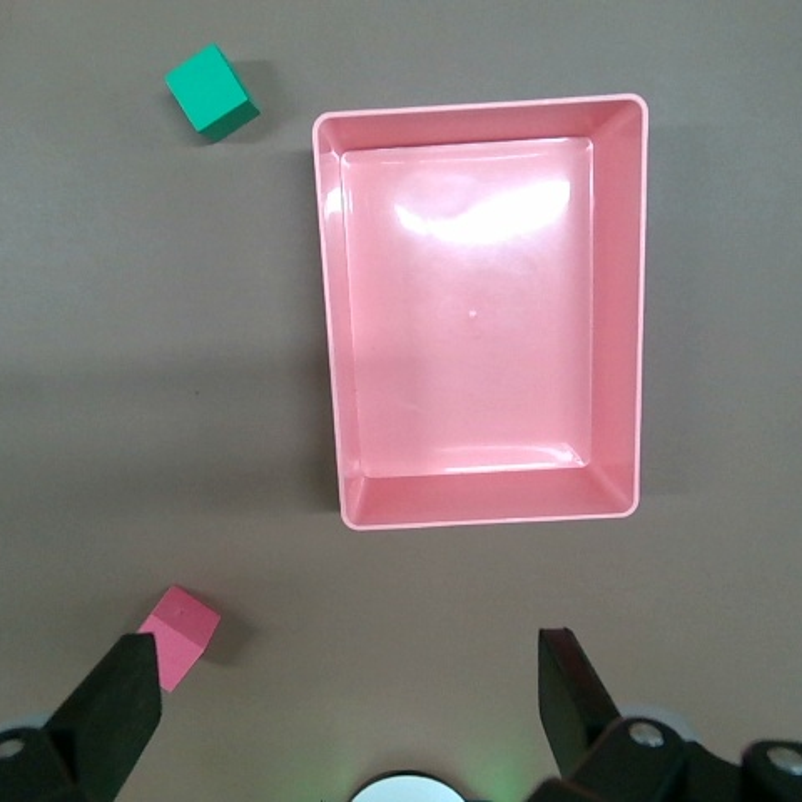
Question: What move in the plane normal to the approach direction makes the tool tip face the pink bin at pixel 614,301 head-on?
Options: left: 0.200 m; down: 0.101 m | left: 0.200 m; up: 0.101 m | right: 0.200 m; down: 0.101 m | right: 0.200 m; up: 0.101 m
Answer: right: 0.200 m; up: 0.101 m

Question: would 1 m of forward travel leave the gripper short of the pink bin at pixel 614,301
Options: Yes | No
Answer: No

